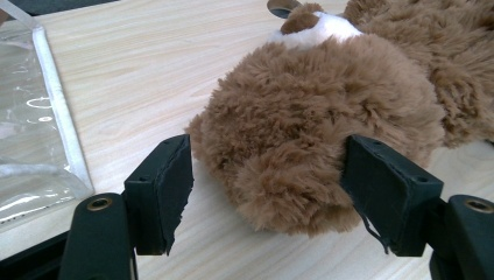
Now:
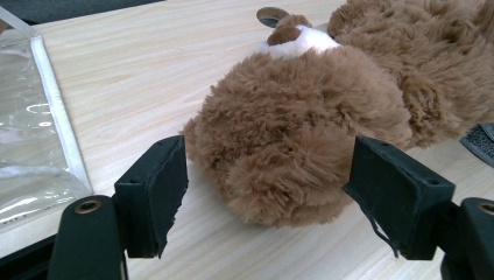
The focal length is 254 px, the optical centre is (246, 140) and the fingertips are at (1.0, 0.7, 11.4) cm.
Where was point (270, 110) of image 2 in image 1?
[285, 106]
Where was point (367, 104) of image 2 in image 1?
[397, 100]
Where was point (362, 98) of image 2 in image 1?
[391, 93]
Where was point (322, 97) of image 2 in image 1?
[344, 91]
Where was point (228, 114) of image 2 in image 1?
[238, 111]
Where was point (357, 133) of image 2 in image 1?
[384, 133]
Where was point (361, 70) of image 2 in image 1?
[389, 61]
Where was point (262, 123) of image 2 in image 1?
[276, 120]
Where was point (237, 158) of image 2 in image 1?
[247, 158]
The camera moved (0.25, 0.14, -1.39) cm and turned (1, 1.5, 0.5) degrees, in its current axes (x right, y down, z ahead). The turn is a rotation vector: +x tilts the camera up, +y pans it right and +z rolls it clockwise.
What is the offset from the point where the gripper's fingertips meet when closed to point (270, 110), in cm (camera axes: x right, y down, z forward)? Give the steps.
Match in image 1: (285, 106)
Lens distortion: small
With the camera's turn undone = (285, 106) rotated by (-1, -1.5, -0.5) degrees = (278, 110)
Disparity in x = 278 - 270 = 8 px, too small to triangulate
Estimated depth ≈ 13.3 cm
Right of the camera = (x - centre x) * depth / focal length = (270 - 246) * 13.3 / 254 = 1.3 cm
Down from the camera = (y - centre y) * depth / focal length = (110 - 140) * 13.3 / 254 = -1.6 cm
Offset = (right, down, depth) - fingertips = (1.3, -1.6, 13.3) - (1.0, 0.7, 11.4) = (0.3, -2.3, 1.9) cm
Between the fingers? no
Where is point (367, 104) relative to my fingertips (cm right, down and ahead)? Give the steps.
Match in image 1: (397, 100)
Lens distortion: small
With the camera's turn undone = (397, 100) rotated by (-1, -1.5, -0.5) degrees = (387, 104)
Disparity in x = 387 - 367 = 20 px
Pixels from centre = 387 - 246 = 141 px
Depth = (focal length * move right - pixels from centre * move ahead) / disparity = (254 * 0.25 - 141 * (-1.39)) / 20 = (63.5 - (-195.99)) / 20 = 259.49 / 20 = 13.0 cm
Right of the camera = (x - centre x) * depth / focal length = (367 - 246) * 13.0 / 254 = 6.2 cm
Down from the camera = (y - centre y) * depth / focal length = (104 - 140) * 13.0 / 254 = -1.8 cm
Offset = (right, down, depth) - fingertips = (6.2, -1.8, 13.0) - (1.0, 0.7, 11.4) = (5.2, -2.5, 1.6) cm
Between the fingers? no
